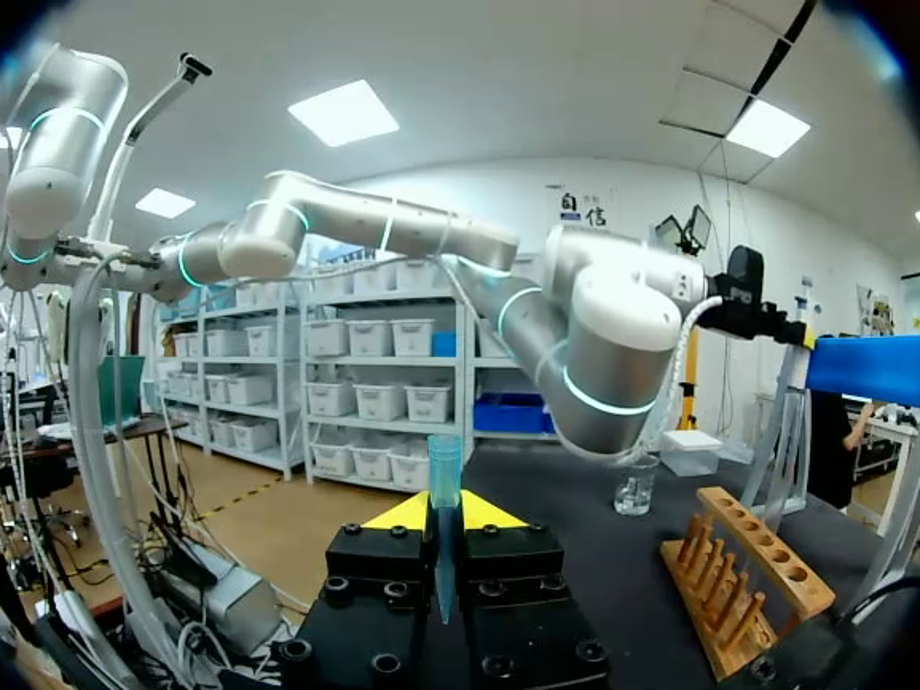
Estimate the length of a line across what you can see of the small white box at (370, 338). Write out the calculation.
Actual size: about 29.5 cm
Edge pixels: (349, 338), (393, 338)
Size in the image = 393 - 349 = 44 px
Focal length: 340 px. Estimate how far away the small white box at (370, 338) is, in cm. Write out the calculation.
Distance from the camera = focal length * actual size / size in the image = 340 * 29.5 / 44 = 228.0 cm
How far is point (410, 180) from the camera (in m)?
2.572
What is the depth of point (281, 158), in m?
2.217
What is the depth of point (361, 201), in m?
0.497
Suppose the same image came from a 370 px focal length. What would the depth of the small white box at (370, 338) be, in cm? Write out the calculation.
Distance from the camera = focal length * actual size / size in the image = 370 * 29.5 / 44 = 248.1 cm
